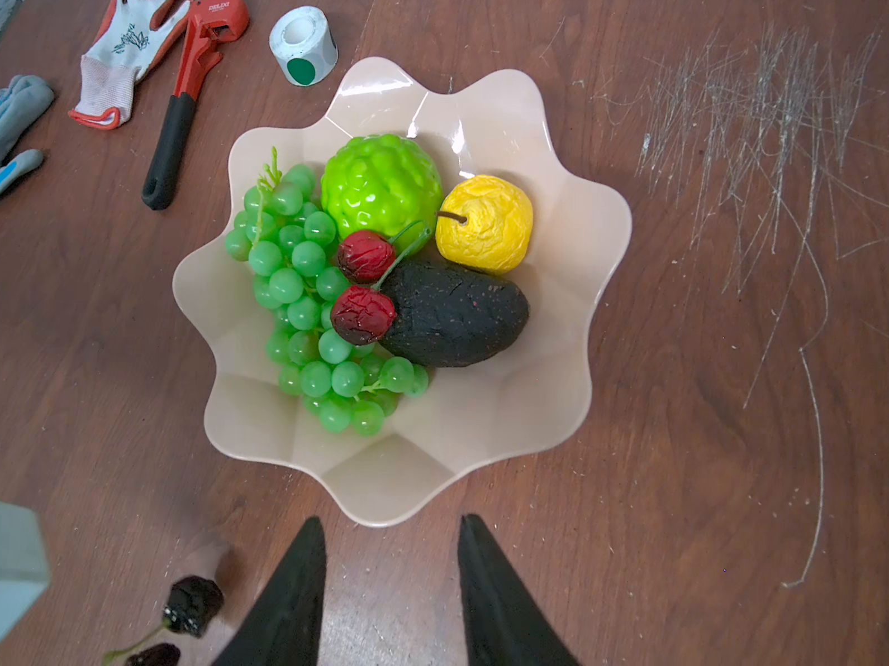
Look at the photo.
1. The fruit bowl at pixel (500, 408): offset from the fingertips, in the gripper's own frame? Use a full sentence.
The TCP reaches the fruit bowl at pixel (500, 408) after a tool-frame translation of 5.8 centimeters to the right, 3.9 centimeters down and 9.5 centimeters forward.
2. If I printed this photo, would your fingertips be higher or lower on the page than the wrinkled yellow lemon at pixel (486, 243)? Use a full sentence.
The fingertips are lower in the photo.
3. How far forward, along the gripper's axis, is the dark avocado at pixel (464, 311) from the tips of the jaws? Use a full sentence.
Moving straight along its axis, the tool tip reaches the level of the dark avocado at pixel (464, 311) after 11.2 centimeters.
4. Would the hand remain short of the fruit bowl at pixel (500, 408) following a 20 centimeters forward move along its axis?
No
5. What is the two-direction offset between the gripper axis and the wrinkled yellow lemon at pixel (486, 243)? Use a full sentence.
To line the gripper up with the wrinkled yellow lemon at pixel (486, 243), it should move 5.1 centimeters to the right and 3.4 centimeters up.
